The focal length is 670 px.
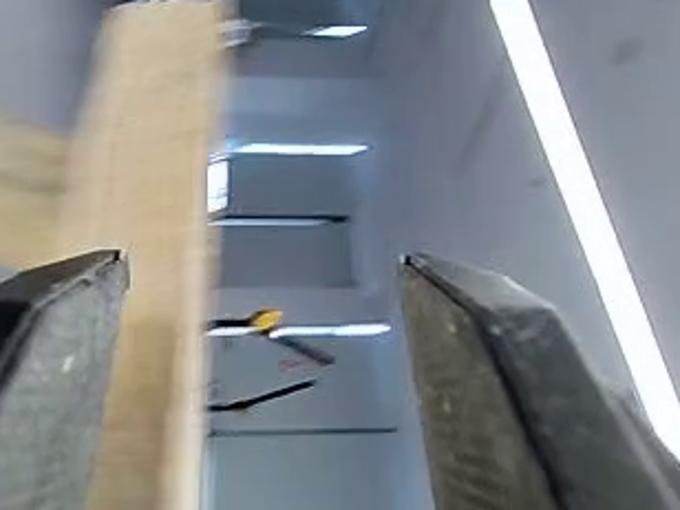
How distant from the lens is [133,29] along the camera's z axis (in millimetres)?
162

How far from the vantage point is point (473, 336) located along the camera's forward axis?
0.234ft

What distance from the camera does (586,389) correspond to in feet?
0.215

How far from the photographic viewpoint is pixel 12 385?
6.0cm

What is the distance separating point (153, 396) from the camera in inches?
3.96

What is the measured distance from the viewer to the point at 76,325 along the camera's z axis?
0.075 metres

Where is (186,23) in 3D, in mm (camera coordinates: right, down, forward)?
(-39, -58, 164)

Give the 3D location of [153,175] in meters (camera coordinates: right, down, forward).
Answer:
(-0.038, -0.016, 0.134)

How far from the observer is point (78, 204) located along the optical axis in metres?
0.131

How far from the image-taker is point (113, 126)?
0.142 m

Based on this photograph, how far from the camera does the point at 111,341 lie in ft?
0.276
